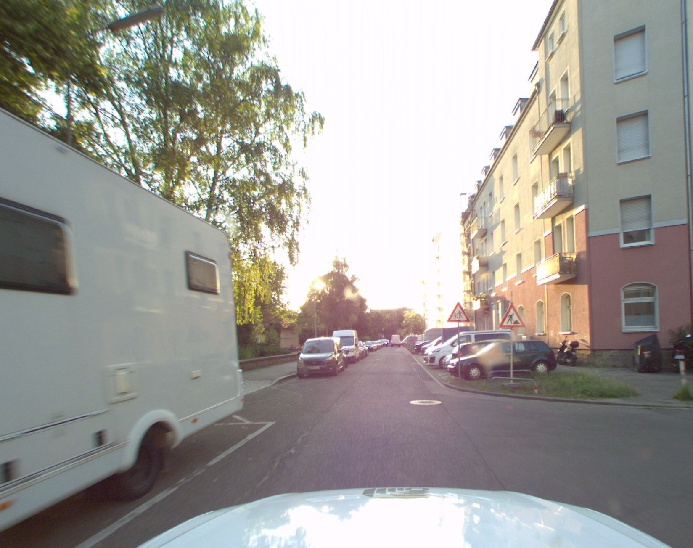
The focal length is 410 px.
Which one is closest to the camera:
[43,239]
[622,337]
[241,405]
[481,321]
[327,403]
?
[43,239]

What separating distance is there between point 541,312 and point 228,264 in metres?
21.8

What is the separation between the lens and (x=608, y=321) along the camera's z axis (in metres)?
16.1

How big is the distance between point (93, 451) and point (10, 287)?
1.40 meters

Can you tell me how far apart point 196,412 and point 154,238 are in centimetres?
210

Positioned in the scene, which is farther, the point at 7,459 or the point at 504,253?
the point at 504,253

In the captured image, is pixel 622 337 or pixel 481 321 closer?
pixel 622 337

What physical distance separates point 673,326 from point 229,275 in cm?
1687

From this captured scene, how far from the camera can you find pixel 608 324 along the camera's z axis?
16.0 meters

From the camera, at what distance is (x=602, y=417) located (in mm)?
7000

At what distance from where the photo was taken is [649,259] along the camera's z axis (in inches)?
612

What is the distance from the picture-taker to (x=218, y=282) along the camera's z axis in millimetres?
6189

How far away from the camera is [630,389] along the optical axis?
367 inches

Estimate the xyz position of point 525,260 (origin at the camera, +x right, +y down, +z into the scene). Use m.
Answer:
(11.82, -0.88, 25.92)

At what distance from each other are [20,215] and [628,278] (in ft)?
61.9

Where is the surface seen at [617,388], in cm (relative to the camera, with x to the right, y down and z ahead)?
(673, 276, 915)

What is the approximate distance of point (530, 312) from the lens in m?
24.8

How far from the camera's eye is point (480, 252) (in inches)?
1585

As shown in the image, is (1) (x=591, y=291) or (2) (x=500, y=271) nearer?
(1) (x=591, y=291)

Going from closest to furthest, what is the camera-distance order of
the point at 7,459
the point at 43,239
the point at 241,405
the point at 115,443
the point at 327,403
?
the point at 7,459
the point at 43,239
the point at 115,443
the point at 241,405
the point at 327,403

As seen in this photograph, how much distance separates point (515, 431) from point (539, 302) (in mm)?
19389

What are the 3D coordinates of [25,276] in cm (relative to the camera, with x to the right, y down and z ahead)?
(-230, 4, 327)

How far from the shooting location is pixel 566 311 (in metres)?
19.5
